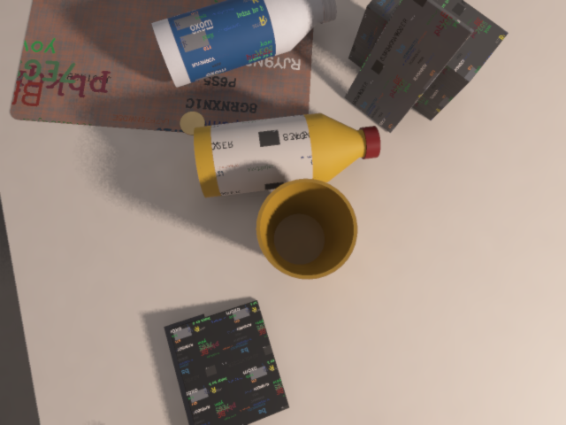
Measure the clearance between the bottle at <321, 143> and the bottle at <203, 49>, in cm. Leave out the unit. 5.3
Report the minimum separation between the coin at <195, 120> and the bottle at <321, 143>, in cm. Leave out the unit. 2.0
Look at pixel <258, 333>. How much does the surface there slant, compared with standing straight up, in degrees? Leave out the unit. 82
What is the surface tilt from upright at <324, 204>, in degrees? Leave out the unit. 9
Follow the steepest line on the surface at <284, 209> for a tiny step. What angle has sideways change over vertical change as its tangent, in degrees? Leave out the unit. 9
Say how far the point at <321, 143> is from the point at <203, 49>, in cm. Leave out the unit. 14.1
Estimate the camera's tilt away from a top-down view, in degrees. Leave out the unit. 10
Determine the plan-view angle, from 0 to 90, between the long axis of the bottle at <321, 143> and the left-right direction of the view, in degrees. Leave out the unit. 8
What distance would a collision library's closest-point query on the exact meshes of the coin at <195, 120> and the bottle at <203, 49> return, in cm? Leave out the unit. 2.6
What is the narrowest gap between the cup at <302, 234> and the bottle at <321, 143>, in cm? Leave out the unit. 1.3
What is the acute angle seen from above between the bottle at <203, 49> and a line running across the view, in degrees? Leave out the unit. 21
